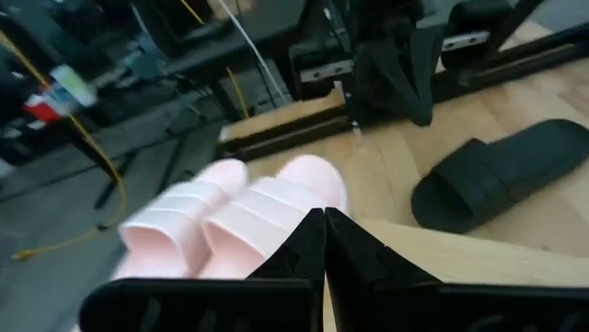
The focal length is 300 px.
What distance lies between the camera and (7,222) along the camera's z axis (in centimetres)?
311.1

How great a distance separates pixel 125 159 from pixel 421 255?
3429 mm

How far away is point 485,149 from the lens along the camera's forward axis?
0.375 metres

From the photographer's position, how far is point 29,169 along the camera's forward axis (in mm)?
4026

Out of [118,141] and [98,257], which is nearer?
[98,257]

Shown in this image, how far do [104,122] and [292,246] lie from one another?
164.62 inches

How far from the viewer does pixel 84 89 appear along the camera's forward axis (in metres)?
1.961

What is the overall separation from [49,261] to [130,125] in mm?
1824

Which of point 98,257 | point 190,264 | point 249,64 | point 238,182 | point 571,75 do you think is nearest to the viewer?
point 190,264

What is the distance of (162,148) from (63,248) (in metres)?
1.150

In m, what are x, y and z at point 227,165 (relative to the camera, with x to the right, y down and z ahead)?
(-0.082, -0.005, 0.354)

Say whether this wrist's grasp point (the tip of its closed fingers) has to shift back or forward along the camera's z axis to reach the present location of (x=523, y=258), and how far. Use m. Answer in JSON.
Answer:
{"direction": "forward", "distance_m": 0.091}

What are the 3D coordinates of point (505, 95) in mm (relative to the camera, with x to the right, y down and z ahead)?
(357, -126, 504)

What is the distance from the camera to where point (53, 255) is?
7.720 ft

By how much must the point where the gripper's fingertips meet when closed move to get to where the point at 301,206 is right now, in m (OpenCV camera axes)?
(-0.006, 0.013, 0.150)

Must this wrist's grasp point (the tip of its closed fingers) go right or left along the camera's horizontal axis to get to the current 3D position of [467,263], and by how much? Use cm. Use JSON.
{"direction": "right", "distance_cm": 11.3}

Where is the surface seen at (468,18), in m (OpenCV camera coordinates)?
(0.150, -0.131, 0.257)

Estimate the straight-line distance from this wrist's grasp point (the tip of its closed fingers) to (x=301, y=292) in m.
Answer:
0.076

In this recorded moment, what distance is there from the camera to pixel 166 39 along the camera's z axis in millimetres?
918

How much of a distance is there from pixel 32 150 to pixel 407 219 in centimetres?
518.9

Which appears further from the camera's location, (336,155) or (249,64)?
(249,64)

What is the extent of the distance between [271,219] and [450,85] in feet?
1.520

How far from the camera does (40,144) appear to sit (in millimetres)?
3945

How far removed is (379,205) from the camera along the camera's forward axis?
45.0 centimetres

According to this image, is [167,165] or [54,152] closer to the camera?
[167,165]

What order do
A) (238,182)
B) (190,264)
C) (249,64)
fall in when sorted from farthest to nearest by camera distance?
(249,64) > (238,182) > (190,264)

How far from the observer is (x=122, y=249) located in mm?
2071
